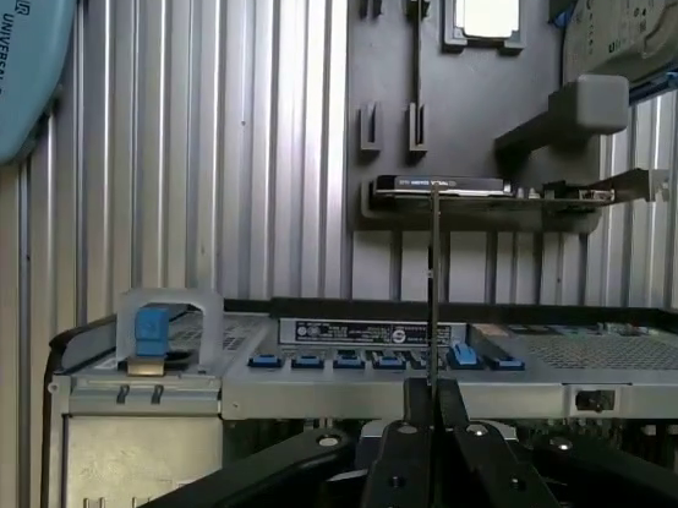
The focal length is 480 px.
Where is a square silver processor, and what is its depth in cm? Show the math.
Pixel: (485, 4)
Edge pixels: (455, 9), (518, 9)
Apparent size = 518 - 455 = 63 px
Real size: about 4.9 cm
Depth = focal length * real size / apparent size = 480 * 4.9 / 63 = 37.3 cm
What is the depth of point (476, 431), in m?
0.109
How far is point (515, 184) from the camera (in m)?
0.388
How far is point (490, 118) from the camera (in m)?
0.383
